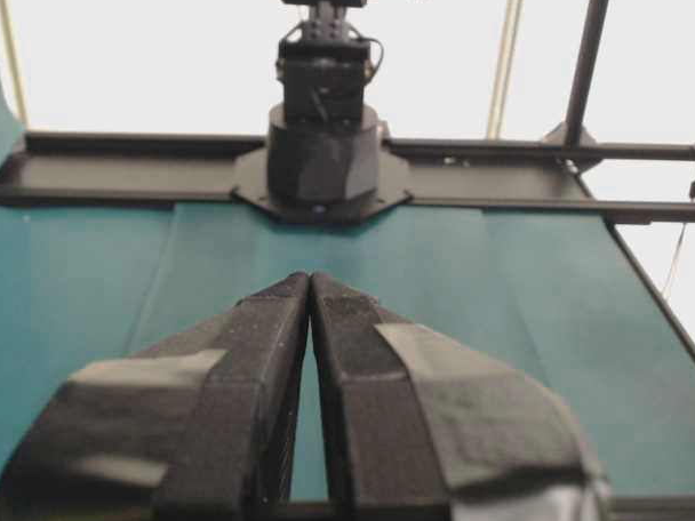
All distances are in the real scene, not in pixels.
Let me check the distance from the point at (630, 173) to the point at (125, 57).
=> Somewhere around 109.2 centimeters.
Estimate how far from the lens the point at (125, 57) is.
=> 156.5 centimeters from the camera.
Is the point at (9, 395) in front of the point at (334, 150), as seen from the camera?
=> yes
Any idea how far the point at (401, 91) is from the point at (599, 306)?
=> Best guess: 102.6 centimeters.
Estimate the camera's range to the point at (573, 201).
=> That's 85.2 centimeters.
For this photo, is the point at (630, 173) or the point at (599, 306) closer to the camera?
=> The point at (599, 306) is closest.
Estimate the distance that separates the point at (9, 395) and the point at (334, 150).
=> The distance is about 39.1 centimeters.
